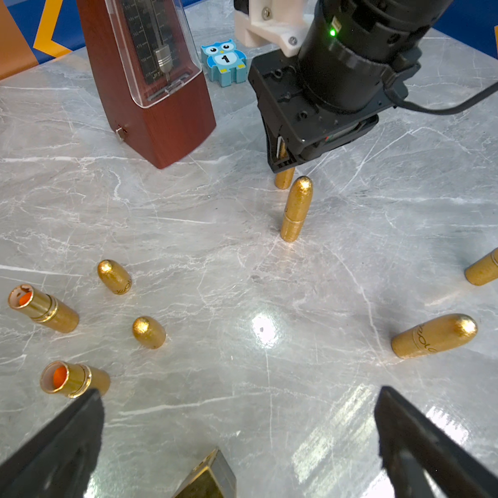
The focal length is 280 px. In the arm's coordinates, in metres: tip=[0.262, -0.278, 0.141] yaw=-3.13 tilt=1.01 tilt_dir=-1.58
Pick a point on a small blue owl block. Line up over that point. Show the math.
Small blue owl block: at (224, 63)
Going straight down, the gripper lands at: (237, 412)
Offset right in the image ≈ -0.018 m
Offset up in the image ≈ 0.377 m
Image right, in the arm's axes = (cos(yaw), sin(yaw)) = (cos(-3.13), sin(-3.13)) = (-1.000, -0.012)
Image up, in the arm's axes = (-sin(yaw), cos(yaw)) = (0.012, -1.000)
Move = offset right * image right + offset up * image up = -0.018 * (-1.000, -0.012) + 0.377 * (0.012, -1.000) = (0.023, -0.377) m
Target = tip + move = (0.262, -0.278) + (0.023, -0.377) = (0.285, -0.655) m
Length of the move = sqrt(0.023^2 + (-0.377)^2) = 0.378 m
Already lined up (within 0.02 m)? 0.378 >= 0.02, so no
